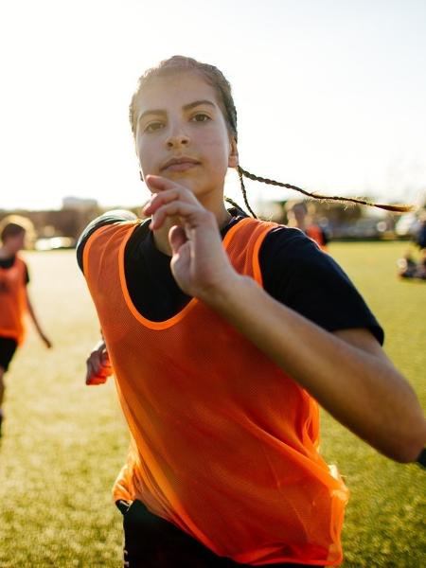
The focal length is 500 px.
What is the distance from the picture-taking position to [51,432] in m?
5.06

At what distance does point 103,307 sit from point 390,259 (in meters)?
26.8

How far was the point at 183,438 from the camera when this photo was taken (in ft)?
4.72

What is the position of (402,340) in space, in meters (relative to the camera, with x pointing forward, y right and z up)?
(8.51, 3.21, -0.95)

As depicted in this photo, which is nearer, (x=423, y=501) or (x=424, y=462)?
(x=424, y=462)

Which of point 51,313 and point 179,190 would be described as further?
point 51,313

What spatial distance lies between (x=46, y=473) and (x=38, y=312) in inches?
382

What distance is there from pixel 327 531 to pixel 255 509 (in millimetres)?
232

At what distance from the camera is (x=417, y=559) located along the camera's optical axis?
118 inches

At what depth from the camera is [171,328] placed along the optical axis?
4.50ft

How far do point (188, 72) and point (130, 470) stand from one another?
1.36 metres

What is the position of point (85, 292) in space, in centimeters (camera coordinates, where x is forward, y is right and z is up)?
(1775, -449, -28)

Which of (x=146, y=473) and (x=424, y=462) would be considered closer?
(x=146, y=473)

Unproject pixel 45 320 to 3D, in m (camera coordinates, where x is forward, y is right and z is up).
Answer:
(11.98, -3.98, -0.87)

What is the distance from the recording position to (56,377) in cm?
703

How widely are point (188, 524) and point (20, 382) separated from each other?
5948 millimetres

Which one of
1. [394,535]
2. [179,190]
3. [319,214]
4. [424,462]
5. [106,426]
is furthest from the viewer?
[319,214]

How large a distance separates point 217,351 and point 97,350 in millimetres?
949

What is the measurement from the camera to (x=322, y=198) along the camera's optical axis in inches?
68.5

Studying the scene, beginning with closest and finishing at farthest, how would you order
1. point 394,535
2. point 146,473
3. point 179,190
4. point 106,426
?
point 179,190, point 146,473, point 394,535, point 106,426

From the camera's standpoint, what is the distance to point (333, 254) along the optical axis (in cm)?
3120

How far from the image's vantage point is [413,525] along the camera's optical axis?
3.34m

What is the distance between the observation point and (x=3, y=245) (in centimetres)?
615
